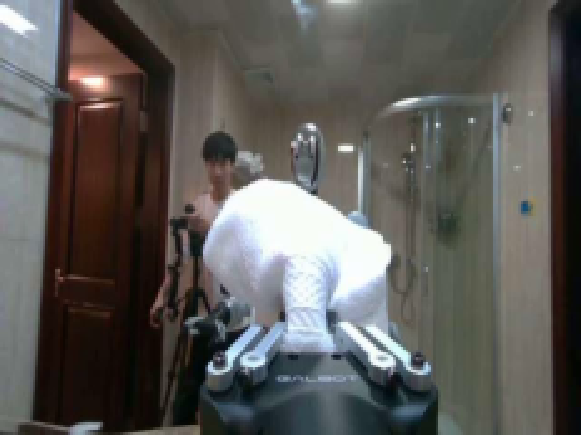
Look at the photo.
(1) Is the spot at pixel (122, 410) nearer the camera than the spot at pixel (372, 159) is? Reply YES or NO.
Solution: YES.
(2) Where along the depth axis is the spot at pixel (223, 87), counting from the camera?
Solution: Roughly 2.1 m.
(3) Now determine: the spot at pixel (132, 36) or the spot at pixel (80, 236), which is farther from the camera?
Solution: The spot at pixel (80, 236) is further away.
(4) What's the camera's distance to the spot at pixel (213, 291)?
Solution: I'd estimate 1.6 m.
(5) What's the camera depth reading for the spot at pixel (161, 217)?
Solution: About 1.9 m.
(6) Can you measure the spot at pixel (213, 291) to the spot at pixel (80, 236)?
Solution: ~1.1 m
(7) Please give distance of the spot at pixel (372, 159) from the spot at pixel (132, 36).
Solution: Straight line: 1.7 m.
